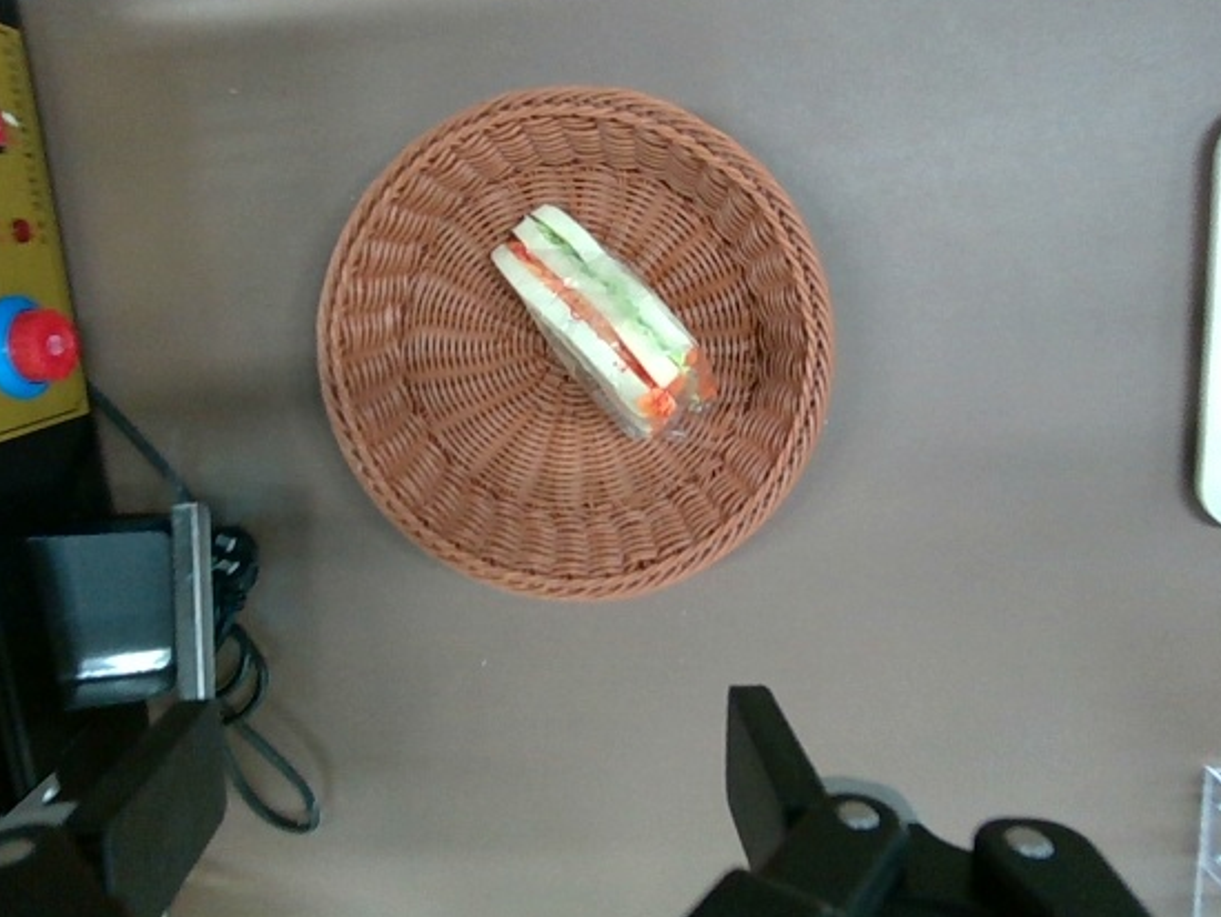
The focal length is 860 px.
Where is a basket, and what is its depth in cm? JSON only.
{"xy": [420, 462], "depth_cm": 53.5}
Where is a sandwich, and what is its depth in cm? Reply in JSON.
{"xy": [602, 323], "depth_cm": 43.4}
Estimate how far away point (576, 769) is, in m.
0.60
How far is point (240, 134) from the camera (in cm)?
52.2
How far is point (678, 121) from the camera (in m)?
0.46
